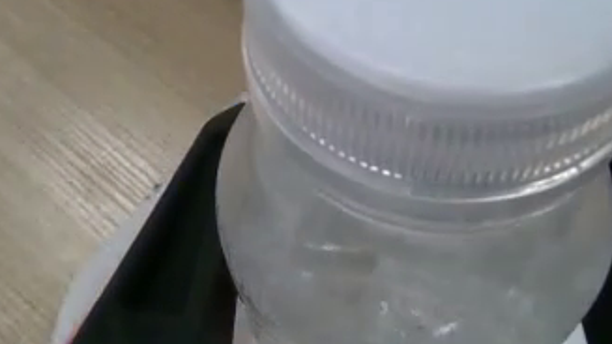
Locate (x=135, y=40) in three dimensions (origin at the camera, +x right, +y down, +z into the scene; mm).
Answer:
(-88, -69, 324)

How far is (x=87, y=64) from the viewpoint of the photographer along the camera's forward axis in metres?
0.312

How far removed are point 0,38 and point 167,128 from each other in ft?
0.319

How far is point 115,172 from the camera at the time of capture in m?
0.283

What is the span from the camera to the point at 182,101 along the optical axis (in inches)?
12.13

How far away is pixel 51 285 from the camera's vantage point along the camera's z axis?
253 millimetres

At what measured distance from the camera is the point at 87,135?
0.291 meters

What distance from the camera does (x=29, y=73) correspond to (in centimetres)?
30.3

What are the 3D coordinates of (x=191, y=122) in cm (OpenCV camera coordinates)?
(-5.5, -2.4, 30.2)

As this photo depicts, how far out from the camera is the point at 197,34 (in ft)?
1.092

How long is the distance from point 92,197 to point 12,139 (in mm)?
48

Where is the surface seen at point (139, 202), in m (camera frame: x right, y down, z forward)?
(-0.072, 0.013, 0.274)

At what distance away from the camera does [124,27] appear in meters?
0.328

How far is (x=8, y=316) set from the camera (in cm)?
24.5
